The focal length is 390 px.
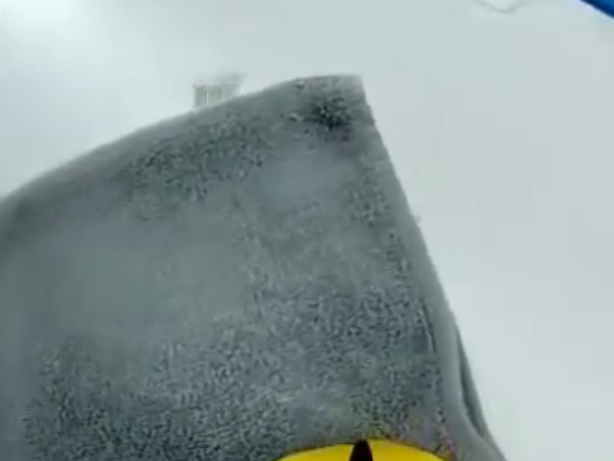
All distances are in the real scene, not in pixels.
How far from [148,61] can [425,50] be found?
0.161 metres

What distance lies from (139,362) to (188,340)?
0.068ft

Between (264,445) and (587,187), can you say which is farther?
(587,187)

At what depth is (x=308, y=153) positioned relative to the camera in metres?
0.149

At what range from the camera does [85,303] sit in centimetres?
13.0

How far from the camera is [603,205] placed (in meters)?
0.153

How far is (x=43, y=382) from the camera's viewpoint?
119 millimetres

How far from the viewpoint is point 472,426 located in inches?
4.25

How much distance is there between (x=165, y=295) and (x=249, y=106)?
86 millimetres

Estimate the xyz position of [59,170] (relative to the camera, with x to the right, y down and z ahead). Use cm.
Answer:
(-12.2, -3.2, 16.3)

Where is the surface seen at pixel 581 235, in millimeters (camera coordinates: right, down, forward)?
(125, -1, 146)

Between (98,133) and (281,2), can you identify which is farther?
(281,2)

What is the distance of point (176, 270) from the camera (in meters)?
0.133

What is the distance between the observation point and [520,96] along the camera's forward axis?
0.185 meters

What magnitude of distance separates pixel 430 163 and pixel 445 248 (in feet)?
0.135

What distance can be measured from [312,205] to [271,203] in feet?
0.048

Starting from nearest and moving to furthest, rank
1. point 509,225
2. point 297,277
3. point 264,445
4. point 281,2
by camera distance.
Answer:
point 264,445 → point 297,277 → point 509,225 → point 281,2

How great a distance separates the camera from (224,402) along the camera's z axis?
0.372 feet

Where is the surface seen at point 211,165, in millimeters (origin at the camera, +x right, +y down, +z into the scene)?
(-38, -26, 150)

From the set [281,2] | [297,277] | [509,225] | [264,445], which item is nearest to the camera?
[264,445]

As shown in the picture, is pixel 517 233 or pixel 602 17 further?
pixel 602 17

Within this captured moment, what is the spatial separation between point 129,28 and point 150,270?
19.5 cm

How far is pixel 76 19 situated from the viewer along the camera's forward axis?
0.247 m
